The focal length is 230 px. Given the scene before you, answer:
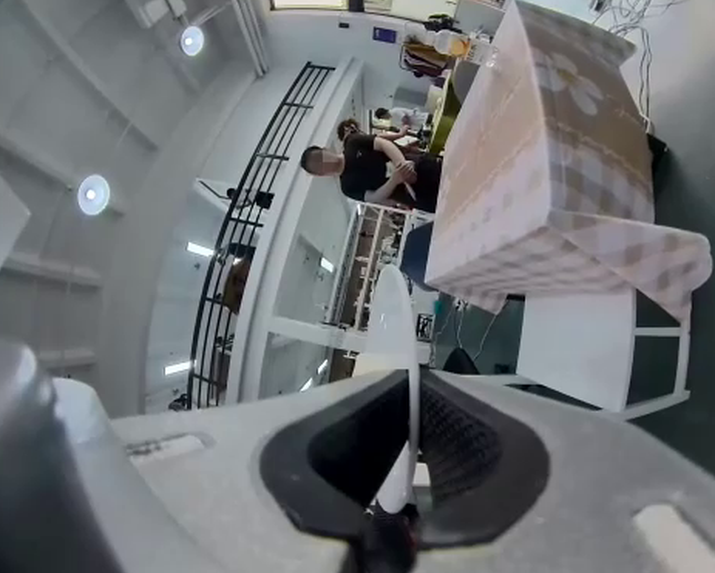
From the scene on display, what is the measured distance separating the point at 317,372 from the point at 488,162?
6.159 metres

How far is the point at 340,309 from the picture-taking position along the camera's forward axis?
3.682 metres

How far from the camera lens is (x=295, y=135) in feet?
12.021

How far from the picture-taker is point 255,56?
340.3 centimetres

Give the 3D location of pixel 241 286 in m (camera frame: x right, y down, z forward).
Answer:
(-1.857, 0.030, 3.734)

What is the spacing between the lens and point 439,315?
10.470 feet

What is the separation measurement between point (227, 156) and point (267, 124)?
949 mm

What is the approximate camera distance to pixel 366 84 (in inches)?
155.88

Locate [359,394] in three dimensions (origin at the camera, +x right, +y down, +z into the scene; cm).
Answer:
(0.0, 4.0, 8.5)

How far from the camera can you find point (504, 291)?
24.55 inches

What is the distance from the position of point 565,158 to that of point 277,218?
11.656 ft

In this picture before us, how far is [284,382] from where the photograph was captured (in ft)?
14.911

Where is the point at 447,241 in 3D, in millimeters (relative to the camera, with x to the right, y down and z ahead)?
(251, -125, 618)

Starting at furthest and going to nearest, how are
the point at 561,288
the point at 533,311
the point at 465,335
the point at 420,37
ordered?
the point at 420,37 → the point at 465,335 → the point at 533,311 → the point at 561,288

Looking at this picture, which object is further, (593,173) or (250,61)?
(250,61)

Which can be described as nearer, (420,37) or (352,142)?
(352,142)

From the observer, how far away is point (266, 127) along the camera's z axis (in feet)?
12.368

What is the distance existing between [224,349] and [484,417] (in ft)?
14.575

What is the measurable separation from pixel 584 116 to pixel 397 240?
351.4cm

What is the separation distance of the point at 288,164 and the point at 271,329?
246.5cm

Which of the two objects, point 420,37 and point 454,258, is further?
point 420,37

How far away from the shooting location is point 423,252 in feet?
4.337

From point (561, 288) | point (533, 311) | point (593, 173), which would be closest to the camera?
point (593, 173)
